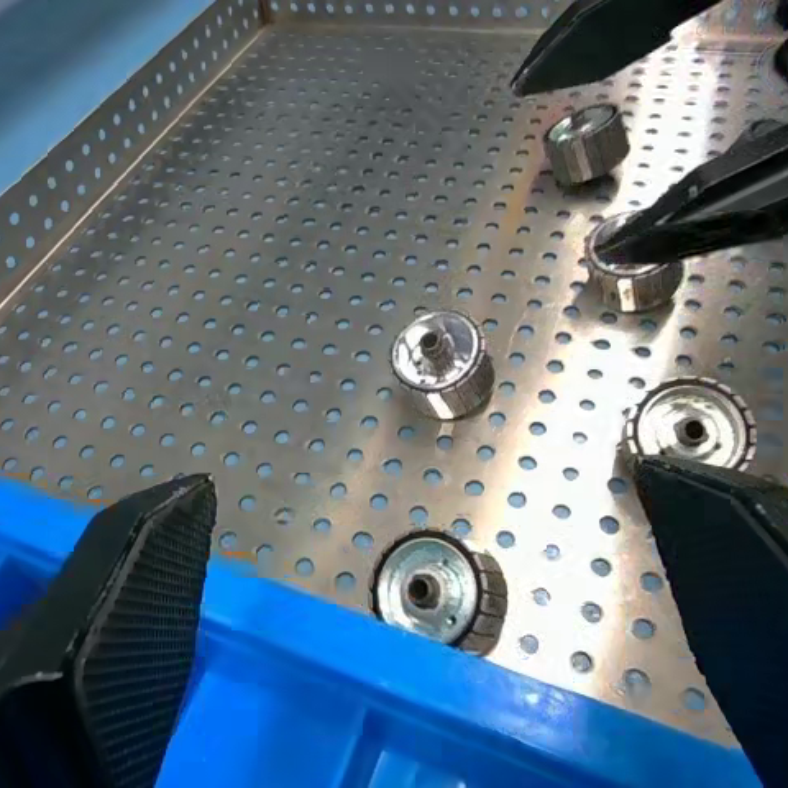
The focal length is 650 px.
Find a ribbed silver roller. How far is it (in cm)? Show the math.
Location: (586, 143)
Endpoints: (547, 158), (624, 130)
Size in pixels = √((624 − 547)² + (158 − 130)²) = 82 px
Physical size ≈ 4.3 cm
Distance = focal length × physical size / size in pixels = 650 × 4.3 / 82 = 34.1 cm
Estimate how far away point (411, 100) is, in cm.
46.5
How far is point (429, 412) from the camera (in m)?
0.30
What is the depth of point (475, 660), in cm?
13.3
